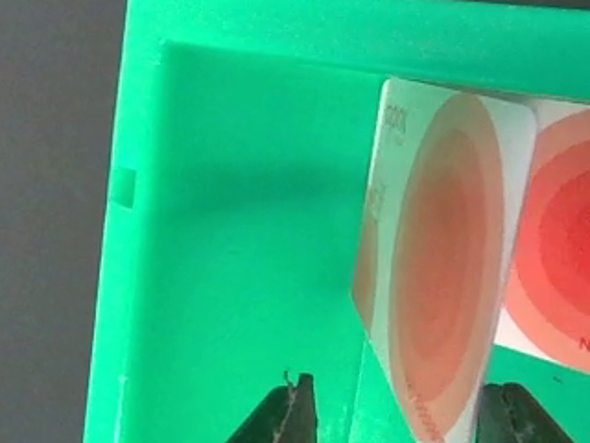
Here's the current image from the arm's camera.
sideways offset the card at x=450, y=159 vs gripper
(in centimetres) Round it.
right 1 cm
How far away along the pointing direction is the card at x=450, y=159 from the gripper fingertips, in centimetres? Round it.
approximately 5 cm
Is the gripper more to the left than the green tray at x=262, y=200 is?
no
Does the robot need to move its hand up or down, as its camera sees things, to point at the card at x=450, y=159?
up
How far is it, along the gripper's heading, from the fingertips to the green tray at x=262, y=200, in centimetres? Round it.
approximately 5 cm
